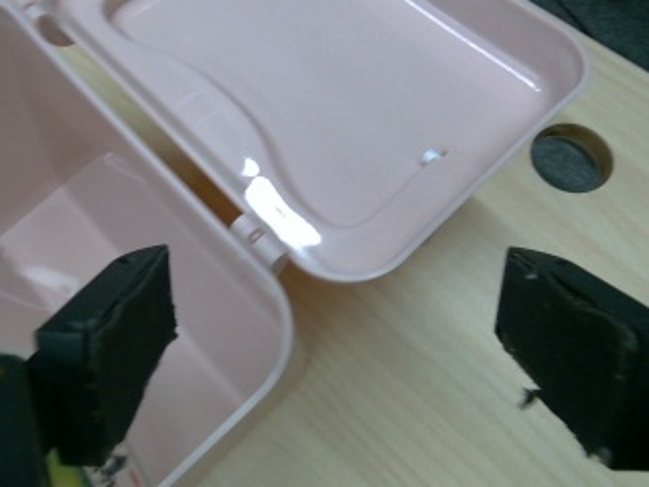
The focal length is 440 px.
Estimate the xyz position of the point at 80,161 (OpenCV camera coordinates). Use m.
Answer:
(-0.166, -0.056, 0.288)

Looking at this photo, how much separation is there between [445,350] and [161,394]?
0.541ft

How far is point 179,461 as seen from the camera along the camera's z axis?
0.779 ft

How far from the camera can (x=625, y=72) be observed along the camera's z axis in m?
0.309

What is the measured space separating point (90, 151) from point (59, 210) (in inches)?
1.78

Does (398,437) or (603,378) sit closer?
(603,378)

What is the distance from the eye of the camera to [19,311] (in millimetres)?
268

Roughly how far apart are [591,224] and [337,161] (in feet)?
0.591

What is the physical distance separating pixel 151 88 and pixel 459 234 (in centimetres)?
19.1

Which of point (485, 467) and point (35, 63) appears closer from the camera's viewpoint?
point (35, 63)

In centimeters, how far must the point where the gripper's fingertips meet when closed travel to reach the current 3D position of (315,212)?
6.3

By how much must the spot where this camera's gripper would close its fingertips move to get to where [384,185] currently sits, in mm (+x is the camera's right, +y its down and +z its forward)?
(23, -30, 70)

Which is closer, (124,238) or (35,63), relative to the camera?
(35,63)

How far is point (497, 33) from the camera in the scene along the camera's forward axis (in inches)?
7.97

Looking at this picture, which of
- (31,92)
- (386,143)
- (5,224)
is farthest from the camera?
(5,224)

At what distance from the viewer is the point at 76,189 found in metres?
0.292

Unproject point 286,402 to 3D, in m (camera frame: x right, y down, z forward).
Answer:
(-0.021, 0.090, 0.248)

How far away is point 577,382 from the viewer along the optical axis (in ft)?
0.243

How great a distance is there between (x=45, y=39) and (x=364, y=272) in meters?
0.174

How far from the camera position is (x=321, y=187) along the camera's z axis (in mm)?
181

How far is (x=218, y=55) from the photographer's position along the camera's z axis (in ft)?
0.666

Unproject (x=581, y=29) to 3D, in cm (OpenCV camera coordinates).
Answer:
(61.4, -51.4, 109.2)

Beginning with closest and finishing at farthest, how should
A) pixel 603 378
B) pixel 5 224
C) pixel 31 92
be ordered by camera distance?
pixel 603 378 → pixel 31 92 → pixel 5 224

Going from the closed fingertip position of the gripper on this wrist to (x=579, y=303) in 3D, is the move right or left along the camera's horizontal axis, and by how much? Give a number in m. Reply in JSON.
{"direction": "right", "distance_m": 0.039}

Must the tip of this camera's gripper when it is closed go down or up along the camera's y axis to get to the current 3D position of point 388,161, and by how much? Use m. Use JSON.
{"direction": "up", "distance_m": 0.041}

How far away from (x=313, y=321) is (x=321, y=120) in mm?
121

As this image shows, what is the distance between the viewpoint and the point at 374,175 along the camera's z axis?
0.185 meters
